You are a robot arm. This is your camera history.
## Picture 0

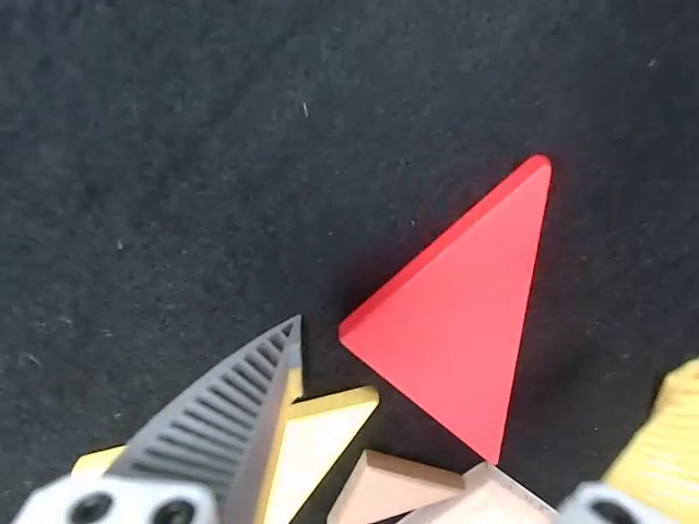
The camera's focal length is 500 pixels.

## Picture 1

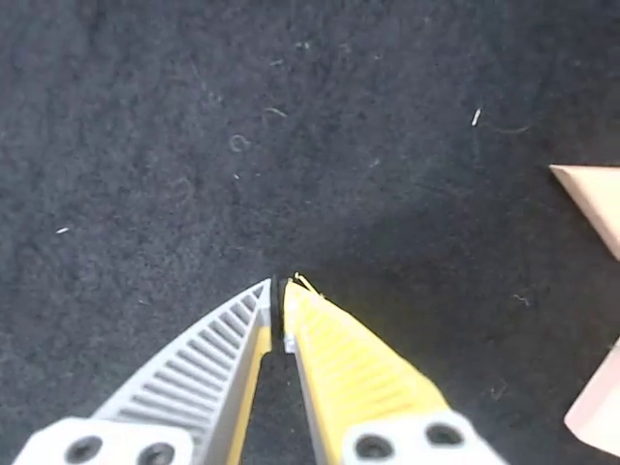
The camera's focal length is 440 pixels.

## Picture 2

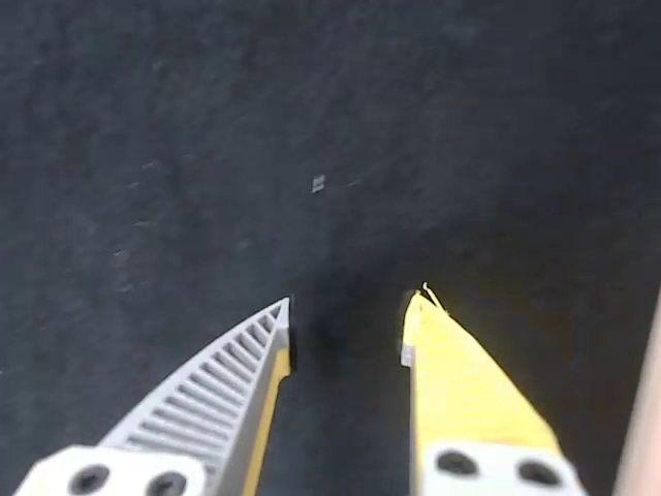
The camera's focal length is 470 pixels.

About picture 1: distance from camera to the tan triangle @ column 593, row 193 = 114 millimetres
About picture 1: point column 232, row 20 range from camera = 109 millimetres
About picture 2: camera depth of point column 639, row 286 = 129 millimetres
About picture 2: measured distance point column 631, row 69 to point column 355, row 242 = 89 millimetres
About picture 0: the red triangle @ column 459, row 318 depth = 144 millimetres
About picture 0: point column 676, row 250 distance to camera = 136 millimetres
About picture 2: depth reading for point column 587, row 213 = 129 millimetres
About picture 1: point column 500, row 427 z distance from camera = 137 millimetres
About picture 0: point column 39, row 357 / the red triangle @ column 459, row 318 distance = 136 millimetres
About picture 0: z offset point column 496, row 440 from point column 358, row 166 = 24 millimetres
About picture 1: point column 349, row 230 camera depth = 122 millimetres
